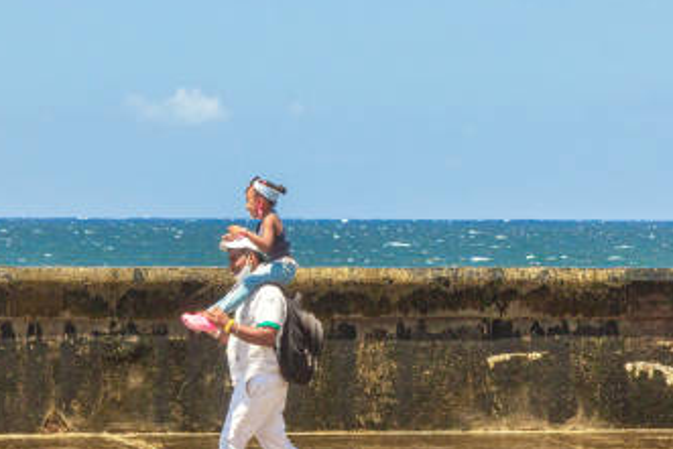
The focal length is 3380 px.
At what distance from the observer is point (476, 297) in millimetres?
20209

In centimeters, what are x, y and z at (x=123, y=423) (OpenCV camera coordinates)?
(-122, 114, 1932)

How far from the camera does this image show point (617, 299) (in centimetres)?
2049

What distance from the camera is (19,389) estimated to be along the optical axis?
19.1m

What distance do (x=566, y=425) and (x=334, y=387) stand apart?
150 cm

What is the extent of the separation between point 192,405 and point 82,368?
68 cm

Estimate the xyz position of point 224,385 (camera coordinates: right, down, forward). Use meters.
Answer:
(-0.64, 0.93, 19.46)

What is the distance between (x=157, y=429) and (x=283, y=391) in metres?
4.75

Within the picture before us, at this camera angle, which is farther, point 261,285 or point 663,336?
point 663,336

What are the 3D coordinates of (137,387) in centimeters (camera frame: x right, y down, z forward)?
(-114, 93, 1935)

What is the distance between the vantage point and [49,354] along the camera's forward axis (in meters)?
19.2

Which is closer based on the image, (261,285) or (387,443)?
(261,285)

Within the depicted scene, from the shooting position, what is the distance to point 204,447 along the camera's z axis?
18.5m

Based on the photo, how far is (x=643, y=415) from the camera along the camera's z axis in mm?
20418

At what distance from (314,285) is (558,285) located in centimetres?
158

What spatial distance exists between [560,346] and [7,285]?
11.1 feet

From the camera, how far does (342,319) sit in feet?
65.2

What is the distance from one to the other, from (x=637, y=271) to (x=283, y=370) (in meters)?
6.35

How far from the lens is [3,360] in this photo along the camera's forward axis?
1912 cm

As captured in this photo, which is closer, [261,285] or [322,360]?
[261,285]

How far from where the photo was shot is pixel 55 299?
763 inches
